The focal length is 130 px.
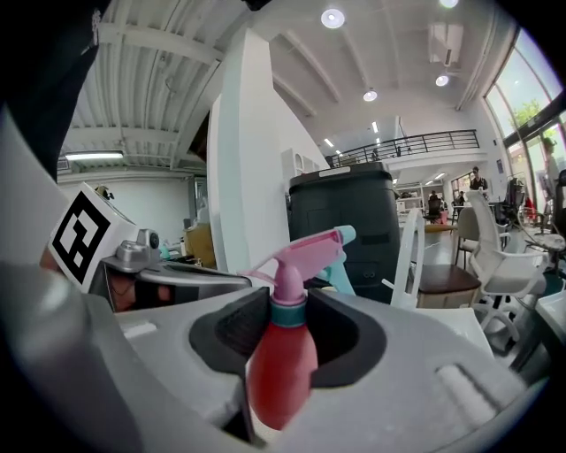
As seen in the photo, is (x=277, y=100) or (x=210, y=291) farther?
(x=277, y=100)

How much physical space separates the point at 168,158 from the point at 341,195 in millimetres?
3527

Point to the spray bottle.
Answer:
(284, 362)

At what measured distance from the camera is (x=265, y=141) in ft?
1.821

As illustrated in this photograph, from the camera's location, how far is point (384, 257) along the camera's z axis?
19.81 inches

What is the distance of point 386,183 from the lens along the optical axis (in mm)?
502

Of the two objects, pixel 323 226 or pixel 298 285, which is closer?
pixel 298 285

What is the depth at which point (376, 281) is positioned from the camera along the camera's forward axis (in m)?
0.515

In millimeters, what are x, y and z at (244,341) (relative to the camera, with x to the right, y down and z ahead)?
(-28, 82, 73)

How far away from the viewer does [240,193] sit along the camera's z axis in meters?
0.460

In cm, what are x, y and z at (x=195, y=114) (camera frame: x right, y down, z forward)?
(-121.4, -148.5, 131.5)

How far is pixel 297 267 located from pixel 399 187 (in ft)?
22.934

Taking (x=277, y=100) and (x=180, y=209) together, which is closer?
(x=277, y=100)

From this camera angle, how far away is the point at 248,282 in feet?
0.434

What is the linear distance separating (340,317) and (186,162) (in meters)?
3.670

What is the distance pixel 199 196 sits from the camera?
1.923m

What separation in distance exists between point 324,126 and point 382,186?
6.091 meters

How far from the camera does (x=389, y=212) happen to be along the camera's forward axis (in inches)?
19.63
